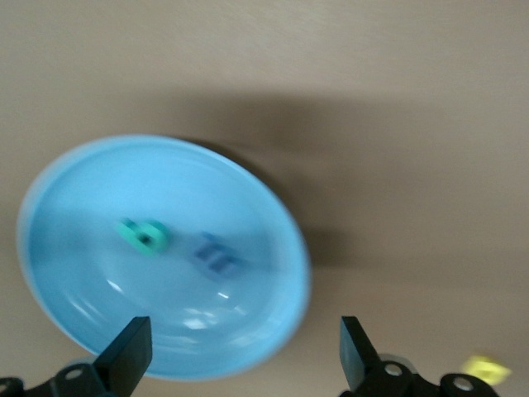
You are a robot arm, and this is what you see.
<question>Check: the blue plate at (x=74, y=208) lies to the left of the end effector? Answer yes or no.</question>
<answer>yes</answer>
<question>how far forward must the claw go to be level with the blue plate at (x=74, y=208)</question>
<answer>6.0 centimetres</answer>
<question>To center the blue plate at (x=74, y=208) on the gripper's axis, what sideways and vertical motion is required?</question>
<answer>left by 12.2 centimetres / up by 5.3 centimetres</answer>
